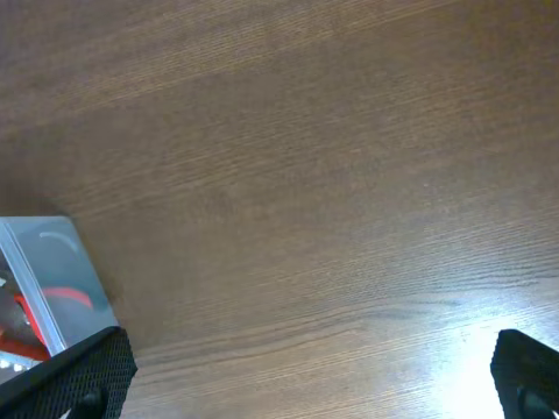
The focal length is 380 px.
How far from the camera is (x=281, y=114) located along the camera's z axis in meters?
0.356

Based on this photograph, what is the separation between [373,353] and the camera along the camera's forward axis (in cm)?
36.4

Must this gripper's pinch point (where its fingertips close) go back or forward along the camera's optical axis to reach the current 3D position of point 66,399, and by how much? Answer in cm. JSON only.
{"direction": "back", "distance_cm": 2.0}

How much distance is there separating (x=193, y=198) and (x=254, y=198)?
58 mm

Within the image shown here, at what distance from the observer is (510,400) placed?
3.27 inches

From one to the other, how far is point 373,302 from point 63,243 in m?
0.292

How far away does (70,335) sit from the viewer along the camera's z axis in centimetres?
30.5

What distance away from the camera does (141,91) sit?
36.8 centimetres

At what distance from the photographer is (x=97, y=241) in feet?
1.256

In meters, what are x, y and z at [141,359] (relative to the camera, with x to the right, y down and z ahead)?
(-0.137, 0.150, 0.388)

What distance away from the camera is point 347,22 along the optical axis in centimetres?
34.4

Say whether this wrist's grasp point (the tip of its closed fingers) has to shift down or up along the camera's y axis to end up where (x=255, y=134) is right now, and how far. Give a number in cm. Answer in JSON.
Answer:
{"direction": "up", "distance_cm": 10.6}

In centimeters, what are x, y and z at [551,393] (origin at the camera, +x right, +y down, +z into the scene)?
(5.3, 3.6, 6.9)

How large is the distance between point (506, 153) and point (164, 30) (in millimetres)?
341

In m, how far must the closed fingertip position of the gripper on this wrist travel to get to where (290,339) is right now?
0.292

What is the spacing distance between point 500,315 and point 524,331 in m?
0.029

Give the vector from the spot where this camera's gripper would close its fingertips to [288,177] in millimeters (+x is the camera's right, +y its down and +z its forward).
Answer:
(2, -65, 265)

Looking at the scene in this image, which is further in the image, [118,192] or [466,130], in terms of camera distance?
[118,192]

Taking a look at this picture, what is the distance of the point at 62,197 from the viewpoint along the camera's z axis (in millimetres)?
383

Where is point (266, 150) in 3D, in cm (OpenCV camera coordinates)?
(-1.2, -5.6, 36.0)

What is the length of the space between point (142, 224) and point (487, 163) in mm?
334

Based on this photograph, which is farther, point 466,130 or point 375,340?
point 375,340

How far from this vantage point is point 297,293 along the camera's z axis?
36.7cm

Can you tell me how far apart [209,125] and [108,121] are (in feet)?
0.318
